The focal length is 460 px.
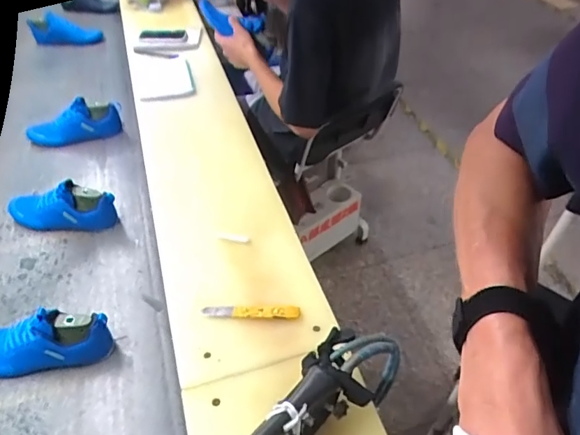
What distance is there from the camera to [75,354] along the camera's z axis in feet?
2.531

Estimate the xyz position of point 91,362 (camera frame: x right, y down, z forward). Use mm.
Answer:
(-336, 246, 788)

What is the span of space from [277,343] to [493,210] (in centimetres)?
48.7

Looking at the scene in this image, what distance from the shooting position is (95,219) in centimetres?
102.4

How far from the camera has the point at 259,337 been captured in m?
0.771

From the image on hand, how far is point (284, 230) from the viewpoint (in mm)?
945

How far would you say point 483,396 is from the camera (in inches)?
10.81

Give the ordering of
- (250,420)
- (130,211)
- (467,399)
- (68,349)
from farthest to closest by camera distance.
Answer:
(130,211), (68,349), (250,420), (467,399)

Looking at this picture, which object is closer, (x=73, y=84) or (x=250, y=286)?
(x=250, y=286)

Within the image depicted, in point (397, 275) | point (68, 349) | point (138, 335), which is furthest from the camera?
point (397, 275)

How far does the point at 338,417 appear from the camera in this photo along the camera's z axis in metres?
0.637

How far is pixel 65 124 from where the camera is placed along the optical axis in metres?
1.270

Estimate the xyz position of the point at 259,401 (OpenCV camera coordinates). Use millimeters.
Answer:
(-45, 273, 690)

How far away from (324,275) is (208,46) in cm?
93.6

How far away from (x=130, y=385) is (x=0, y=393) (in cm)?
20.9

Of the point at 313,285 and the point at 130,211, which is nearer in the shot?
the point at 313,285

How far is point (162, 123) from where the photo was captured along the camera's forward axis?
1.297 metres

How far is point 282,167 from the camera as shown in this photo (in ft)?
4.617

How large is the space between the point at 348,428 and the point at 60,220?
765mm

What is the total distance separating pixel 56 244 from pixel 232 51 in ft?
2.361

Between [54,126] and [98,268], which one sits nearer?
[98,268]

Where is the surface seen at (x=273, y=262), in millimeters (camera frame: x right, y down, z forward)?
(-32, 87, 899)

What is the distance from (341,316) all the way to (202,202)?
0.904 m
